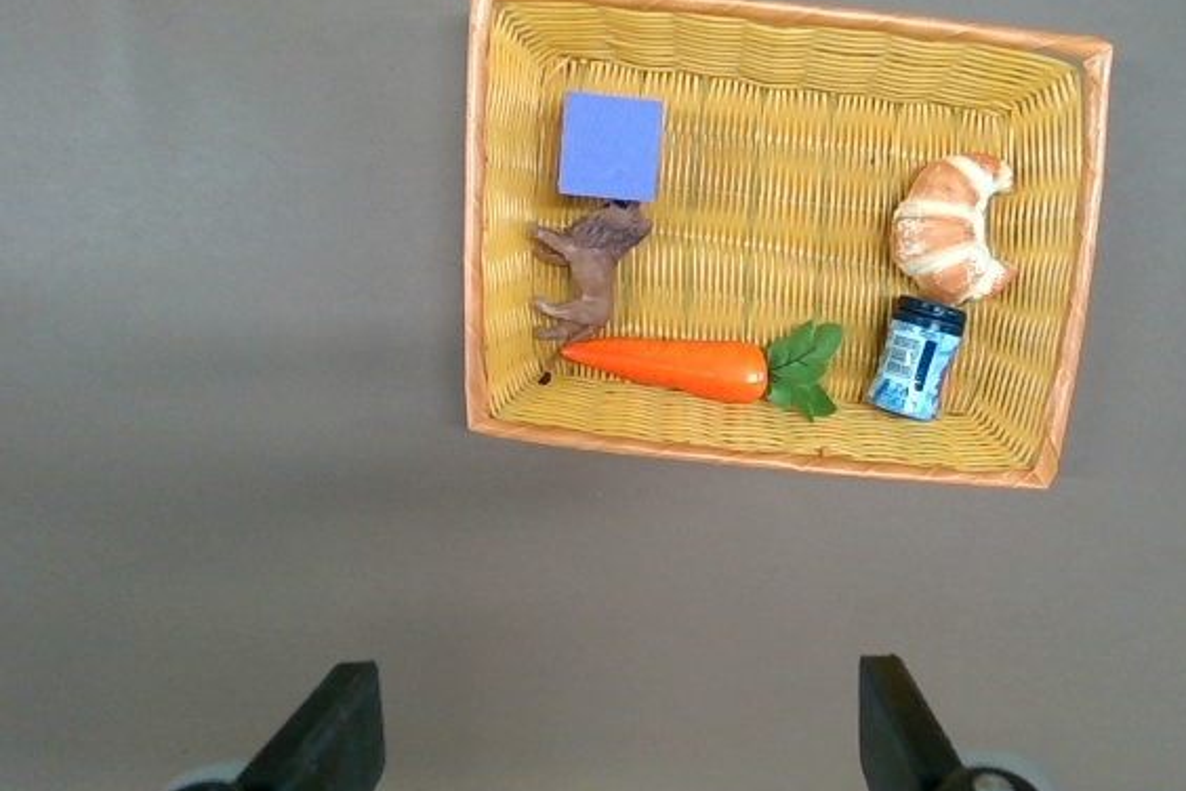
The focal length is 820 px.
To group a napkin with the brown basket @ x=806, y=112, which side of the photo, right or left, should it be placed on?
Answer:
Right
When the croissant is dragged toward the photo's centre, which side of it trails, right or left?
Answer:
Right
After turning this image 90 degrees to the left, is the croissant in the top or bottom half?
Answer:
Top
